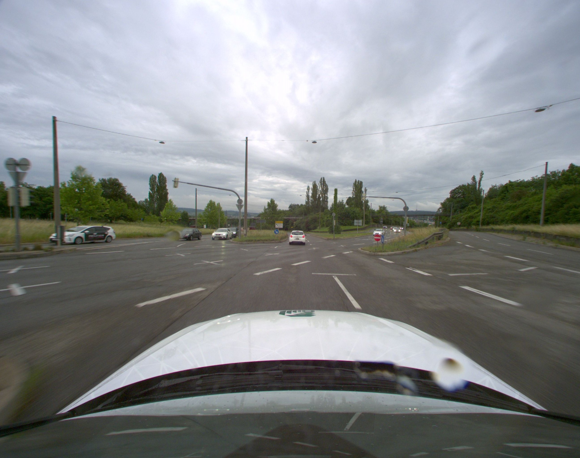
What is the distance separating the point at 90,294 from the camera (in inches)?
190

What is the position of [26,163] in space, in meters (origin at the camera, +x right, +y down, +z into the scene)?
(-12.42, -2.93, 10.08)

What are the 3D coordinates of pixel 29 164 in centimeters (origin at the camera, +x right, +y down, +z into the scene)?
(-1228, -292, 1008)

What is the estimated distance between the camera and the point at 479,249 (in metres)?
14.4

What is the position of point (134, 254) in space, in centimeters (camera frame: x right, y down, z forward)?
(-849, 139, 1151)

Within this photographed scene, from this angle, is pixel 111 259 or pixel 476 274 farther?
pixel 111 259

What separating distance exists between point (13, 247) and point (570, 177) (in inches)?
4222

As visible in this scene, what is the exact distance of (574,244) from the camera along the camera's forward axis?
64.7 feet

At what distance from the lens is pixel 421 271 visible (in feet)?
26.4

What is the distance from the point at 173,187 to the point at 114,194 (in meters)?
63.0

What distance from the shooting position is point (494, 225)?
174 feet

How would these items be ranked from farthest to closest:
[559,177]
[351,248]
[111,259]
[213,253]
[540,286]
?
[559,177] → [351,248] → [213,253] → [111,259] → [540,286]

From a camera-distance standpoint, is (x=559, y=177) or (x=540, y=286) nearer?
(x=540, y=286)

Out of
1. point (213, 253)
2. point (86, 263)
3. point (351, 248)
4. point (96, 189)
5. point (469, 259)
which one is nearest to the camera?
point (86, 263)

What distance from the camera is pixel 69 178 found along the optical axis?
85.0ft

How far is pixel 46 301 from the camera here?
169 inches

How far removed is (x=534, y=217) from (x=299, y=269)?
2147 inches

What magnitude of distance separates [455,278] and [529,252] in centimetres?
1148

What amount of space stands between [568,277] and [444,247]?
8.88m

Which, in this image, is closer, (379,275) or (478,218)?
(379,275)

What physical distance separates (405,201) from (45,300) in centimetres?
2800

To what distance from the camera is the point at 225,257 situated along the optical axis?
37.9 feet

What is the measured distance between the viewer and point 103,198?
91.6ft
